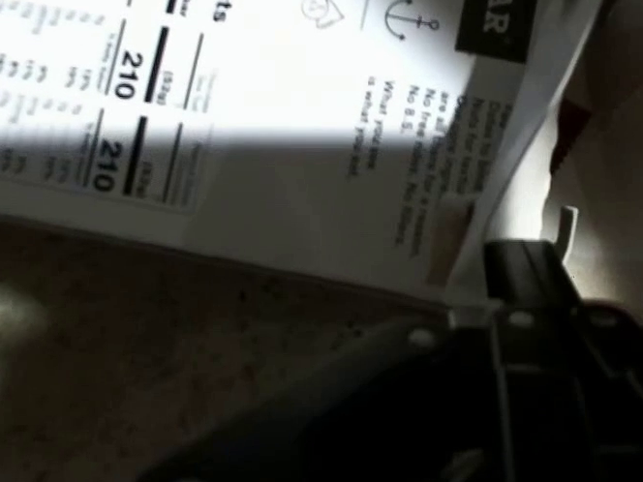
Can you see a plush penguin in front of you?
No, there is no plush penguin in view.
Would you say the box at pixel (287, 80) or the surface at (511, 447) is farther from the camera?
box at pixel (287, 80)
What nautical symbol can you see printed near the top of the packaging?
An anchor
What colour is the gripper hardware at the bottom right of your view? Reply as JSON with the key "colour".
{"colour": "black"}
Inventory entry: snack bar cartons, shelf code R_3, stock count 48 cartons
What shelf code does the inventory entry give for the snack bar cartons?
R_3
